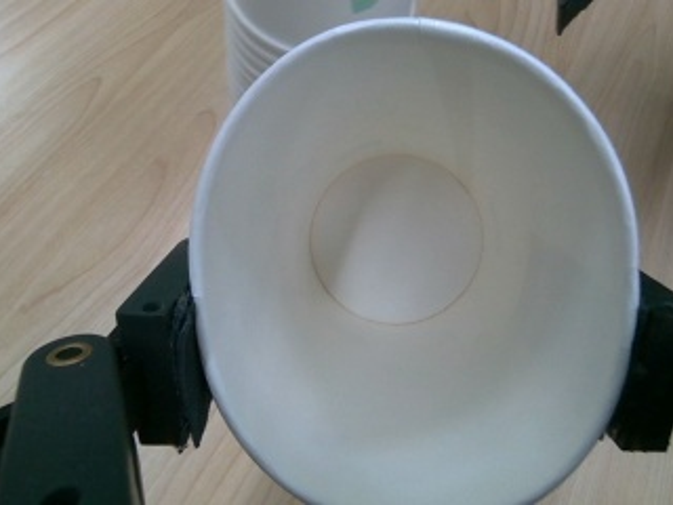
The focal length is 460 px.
Input: What is the distance between the camera and the cup located at 413,257?
Options: 28 cm | 13 cm
Output: 13 cm
Input: Which of these two is further from the camera: pixel 13,354, pixel 449,268?
Options: pixel 449,268 | pixel 13,354
Output: pixel 13,354
Input: distance from camera to pixel 144,200?
Options: 13 cm | 23 cm | 8 cm
Output: 23 cm
